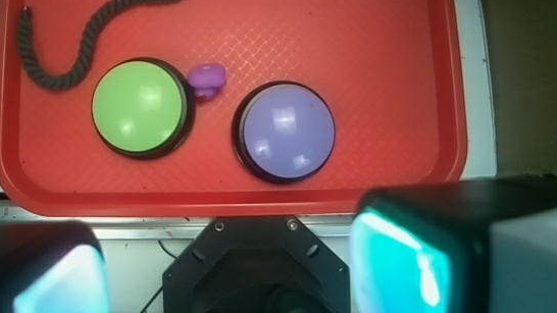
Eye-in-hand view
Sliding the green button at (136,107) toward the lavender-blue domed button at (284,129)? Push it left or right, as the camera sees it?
right
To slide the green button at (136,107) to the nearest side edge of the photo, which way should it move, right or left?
left
